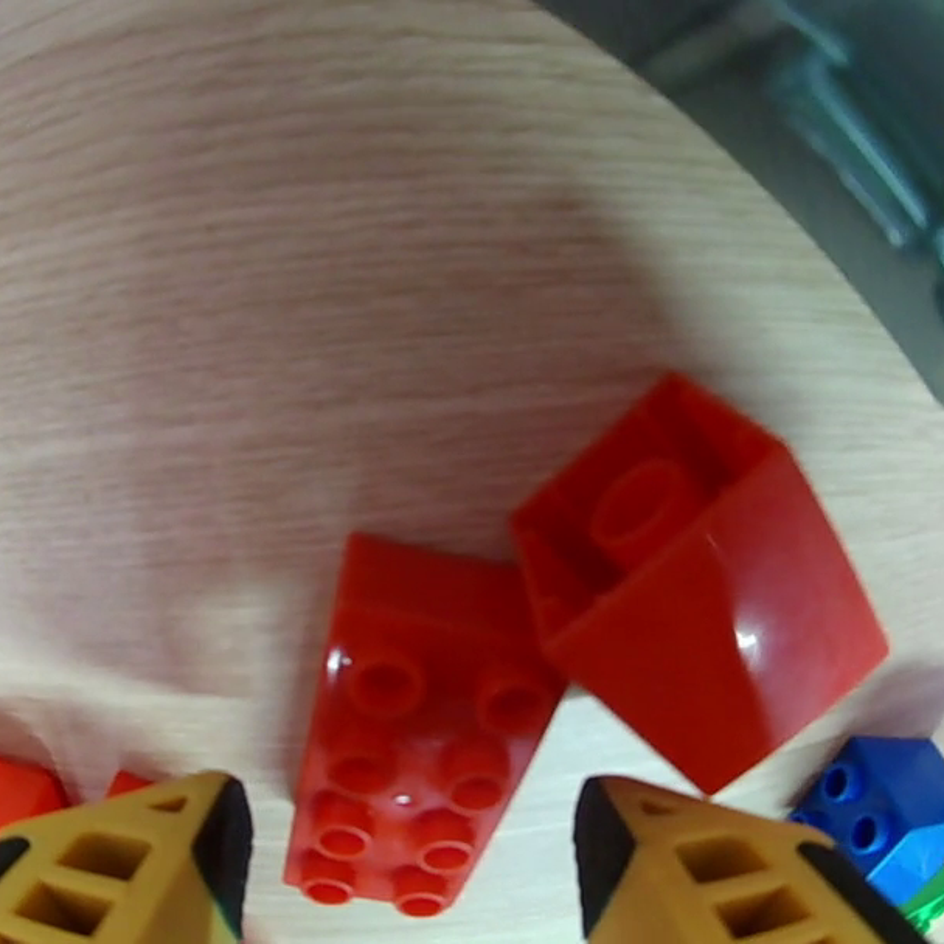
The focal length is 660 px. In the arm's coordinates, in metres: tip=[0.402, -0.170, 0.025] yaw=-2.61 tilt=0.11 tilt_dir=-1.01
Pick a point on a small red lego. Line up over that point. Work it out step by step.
Small red lego: at (438, 696)
Going straight down, the gripper lands at: (422, 805)
Gap right in the picture ≈ 0.001 m
Gap up in the picture ≈ 0.026 m
Picture right, in the arm's axes = (cos(yaw), sin(yaw)) = (cos(-2.61), sin(-2.61)) = (-0.862, -0.507)
Picture up, in the arm's axes = (-sin(yaw), cos(yaw)) = (0.507, -0.862)
Move = gap right × picture right + gap up × picture up = 0.001 × (-0.862, -0.507) + 0.026 × (0.507, -0.862) = (0.012, -0.023) m
Goal = tip + move = (0.402, -0.170) + (0.012, -0.023) = (0.414, -0.193) m
Length of the move = √(0.012² + (-0.023)²) = 0.026 m
Lined up before moving (within 0.02 m)? 0.026 ≥ 0.02, so no
